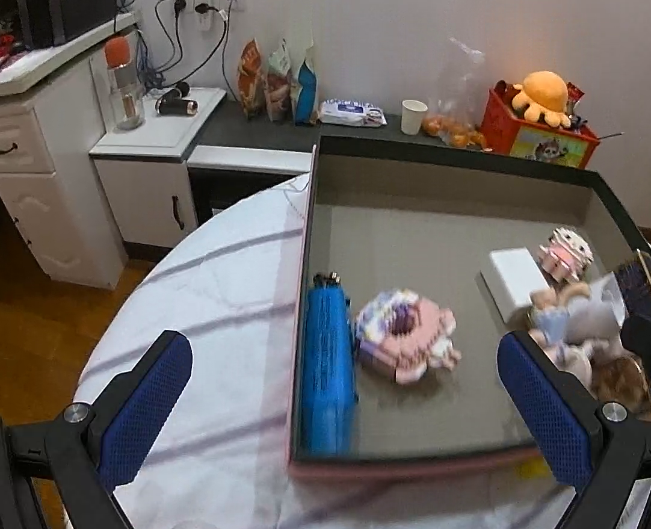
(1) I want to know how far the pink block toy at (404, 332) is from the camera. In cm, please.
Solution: 20.7
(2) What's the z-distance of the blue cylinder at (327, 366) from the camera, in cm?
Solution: 18.8
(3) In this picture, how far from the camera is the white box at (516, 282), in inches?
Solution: 9.2
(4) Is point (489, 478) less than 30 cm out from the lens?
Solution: Yes.
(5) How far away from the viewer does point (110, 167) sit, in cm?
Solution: 86.5
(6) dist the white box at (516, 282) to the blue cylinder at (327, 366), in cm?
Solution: 14.5
